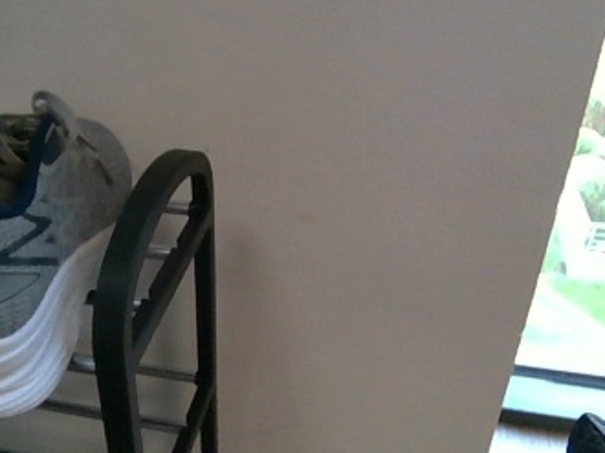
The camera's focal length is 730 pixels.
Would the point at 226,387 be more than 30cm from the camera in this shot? yes
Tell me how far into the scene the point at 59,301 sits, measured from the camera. 32.1cm
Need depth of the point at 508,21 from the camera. 47.1cm
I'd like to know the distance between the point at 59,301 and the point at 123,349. 4.1cm
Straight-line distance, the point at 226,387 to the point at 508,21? 37.1cm
